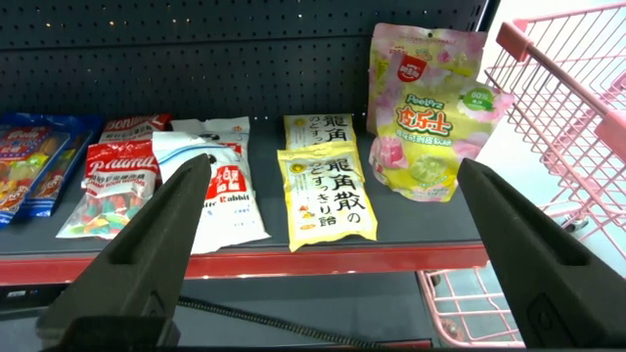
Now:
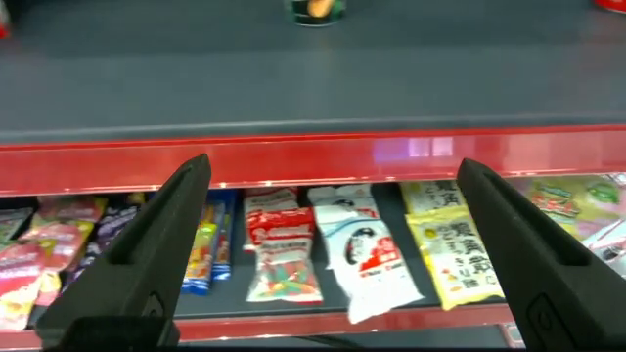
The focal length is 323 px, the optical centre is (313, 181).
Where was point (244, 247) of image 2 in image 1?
[81, 184]
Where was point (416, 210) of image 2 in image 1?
[292, 146]
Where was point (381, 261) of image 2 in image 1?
[217, 192]
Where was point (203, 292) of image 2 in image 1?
[3, 227]
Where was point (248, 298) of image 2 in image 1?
[58, 234]
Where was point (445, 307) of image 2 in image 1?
[292, 247]
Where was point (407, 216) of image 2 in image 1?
[279, 152]
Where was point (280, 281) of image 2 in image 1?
[101, 215]
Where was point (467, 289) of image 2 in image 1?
[321, 228]
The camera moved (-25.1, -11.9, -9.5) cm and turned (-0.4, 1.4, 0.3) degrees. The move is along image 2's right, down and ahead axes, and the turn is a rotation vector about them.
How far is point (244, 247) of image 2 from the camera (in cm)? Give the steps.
In image 1: (81, 184)
Lens distortion: small
With the camera's turn undone = (81, 184) rotated by (0.4, -1.4, -0.3) degrees = (69, 183)
Parallax in x = 69 - 244 = -175 px
Pixels from centre = 69 - 313 = -244 px
Depth = (focal length · move right - pixels from centre · move ahead) / parallax = (323 · (-25.1) - (-244) · (-9.5)) / (-175) = (-8107.3 - 2318) / (-175) = -10425.3 / (-175) = 59.6 cm
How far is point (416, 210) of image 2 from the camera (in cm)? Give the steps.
In image 1: (292, 146)
Lens distortion: small
With the camera's turn undone = (292, 146) rotated by (0.4, -1.4, -0.3) degrees = (284, 144)
Parallax in x = 284 - 416 = -132 px
Pixels from centre = 284 - 313 = -29 px
Depth = (focal length · move right - pixels from centre · move ahead) / parallax = (323 · (-25.1) - (-29) · (-9.5)) / (-132) = (-8107.3 - 275.5) / (-132) = -8382.8 / (-132) = 63.5 cm
